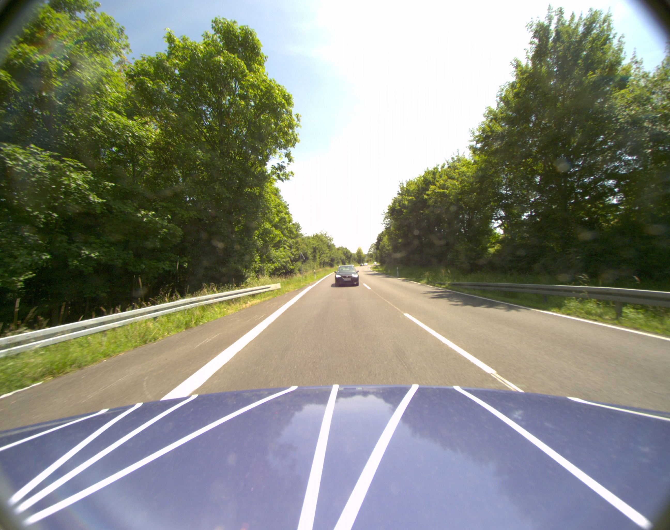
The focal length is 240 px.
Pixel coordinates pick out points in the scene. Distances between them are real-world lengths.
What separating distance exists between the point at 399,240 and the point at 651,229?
4055 centimetres

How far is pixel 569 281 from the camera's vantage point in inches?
401

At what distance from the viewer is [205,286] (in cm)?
1330

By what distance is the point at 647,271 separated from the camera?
836 centimetres

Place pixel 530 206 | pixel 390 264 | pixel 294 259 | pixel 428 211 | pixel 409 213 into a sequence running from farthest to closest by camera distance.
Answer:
1. pixel 390 264
2. pixel 294 259
3. pixel 409 213
4. pixel 428 211
5. pixel 530 206

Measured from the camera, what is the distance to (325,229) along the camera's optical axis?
255 ft

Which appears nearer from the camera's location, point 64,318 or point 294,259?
point 64,318

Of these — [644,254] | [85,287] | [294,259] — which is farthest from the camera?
[294,259]

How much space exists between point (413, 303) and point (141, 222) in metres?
11.3

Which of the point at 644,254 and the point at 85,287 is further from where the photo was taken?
the point at 85,287

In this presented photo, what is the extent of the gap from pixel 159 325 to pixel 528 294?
11.6 meters

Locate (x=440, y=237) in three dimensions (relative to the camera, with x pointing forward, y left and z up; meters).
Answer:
(25.56, -11.33, 3.26)

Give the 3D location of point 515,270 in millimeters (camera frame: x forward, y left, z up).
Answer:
(14501, -11040, -141)

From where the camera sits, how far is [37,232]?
7.47 meters

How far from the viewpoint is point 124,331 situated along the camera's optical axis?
5.56 meters

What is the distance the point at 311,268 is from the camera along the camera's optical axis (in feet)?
146

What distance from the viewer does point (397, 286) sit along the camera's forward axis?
1730 cm

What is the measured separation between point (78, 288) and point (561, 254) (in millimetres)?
23352

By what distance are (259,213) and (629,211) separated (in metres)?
18.4

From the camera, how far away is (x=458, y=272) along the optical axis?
20.8 metres

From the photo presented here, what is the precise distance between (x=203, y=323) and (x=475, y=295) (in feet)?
37.3

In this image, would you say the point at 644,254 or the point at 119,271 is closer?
the point at 644,254

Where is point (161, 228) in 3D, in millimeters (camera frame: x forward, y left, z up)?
(9809, 7279, 1638)
